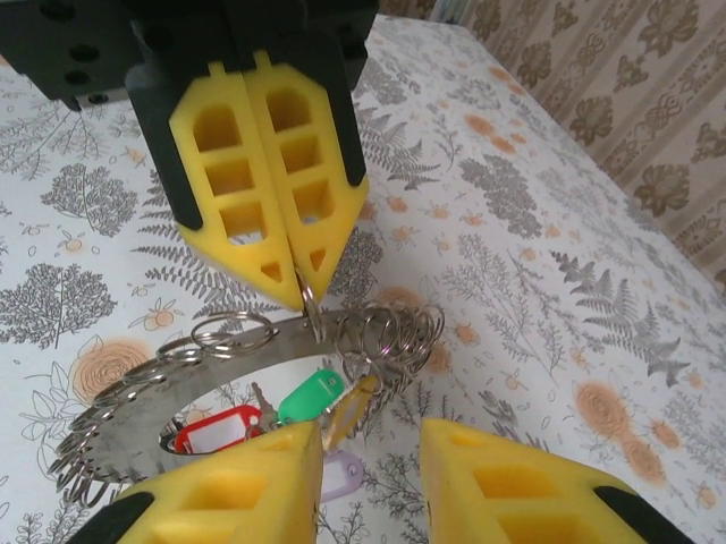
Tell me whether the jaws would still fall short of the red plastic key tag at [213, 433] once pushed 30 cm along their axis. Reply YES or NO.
NO.
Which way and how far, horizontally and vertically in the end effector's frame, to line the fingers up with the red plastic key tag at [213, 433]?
Left: 0.08 m; down: 0.11 m.
